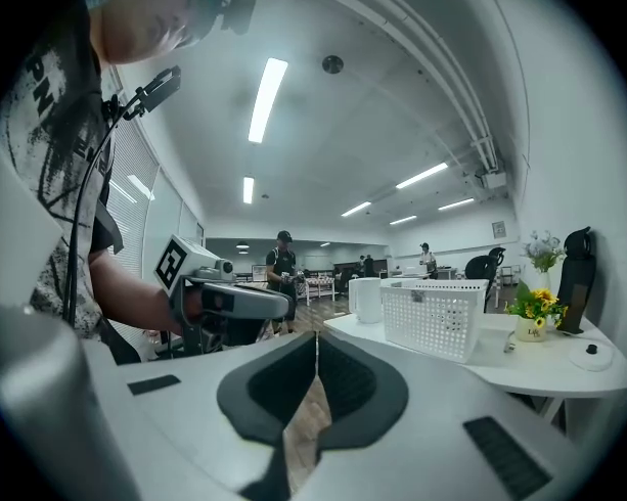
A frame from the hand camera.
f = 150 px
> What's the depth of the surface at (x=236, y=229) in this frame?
roughly 5.06 metres
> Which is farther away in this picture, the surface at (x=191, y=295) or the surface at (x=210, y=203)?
the surface at (x=210, y=203)
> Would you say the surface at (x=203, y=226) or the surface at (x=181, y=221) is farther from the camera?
the surface at (x=203, y=226)
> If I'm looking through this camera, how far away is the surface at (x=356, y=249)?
roughly 6.11 metres
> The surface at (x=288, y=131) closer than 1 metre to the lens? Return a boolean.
false
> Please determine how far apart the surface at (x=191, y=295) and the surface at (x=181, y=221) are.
roughly 3.29 metres
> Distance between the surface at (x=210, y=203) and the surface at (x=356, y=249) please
roughly 5.67 metres
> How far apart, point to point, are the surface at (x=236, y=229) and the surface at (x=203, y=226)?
roughly 1.17 metres
